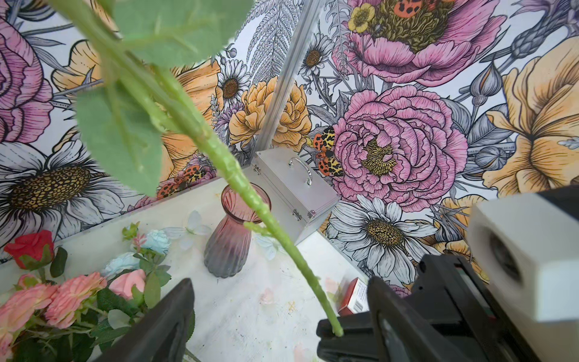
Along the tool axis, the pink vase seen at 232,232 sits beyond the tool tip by 25 cm.
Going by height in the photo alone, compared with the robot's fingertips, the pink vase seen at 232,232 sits higher.
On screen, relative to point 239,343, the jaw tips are higher.
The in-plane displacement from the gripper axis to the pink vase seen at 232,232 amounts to 10 cm left and 19 cm down.
